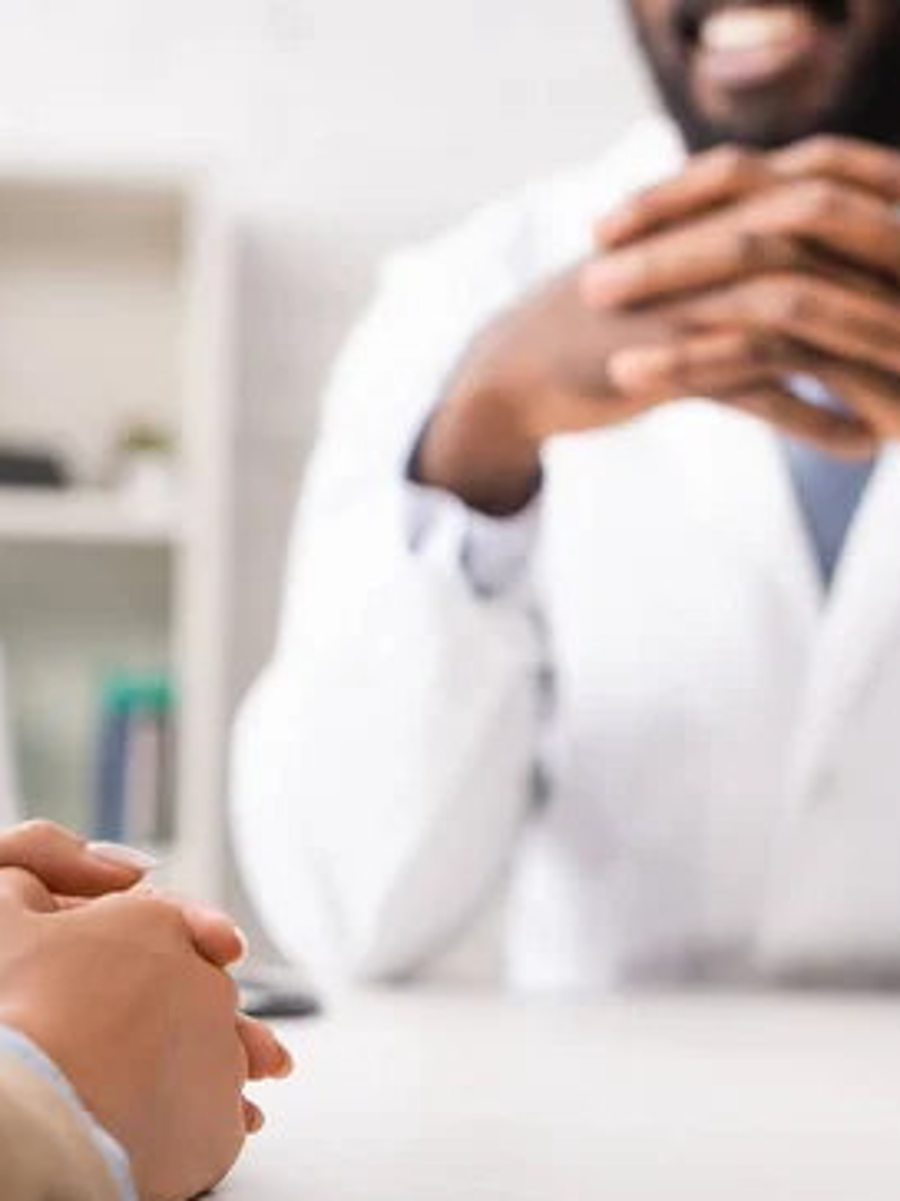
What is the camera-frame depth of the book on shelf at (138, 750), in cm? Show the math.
Edge pixels: (136, 675), (129, 844)
True size parallel to the image plane ~ 23.9 cm
Size in the image = sqrt((136 - 129)**2 + (844 - 675)**2) = 169 px
Focal length ~ 2070 px
Depth = focal length * true size / size in the image = 2070 * 23.9 / 169 = 292.7 cm
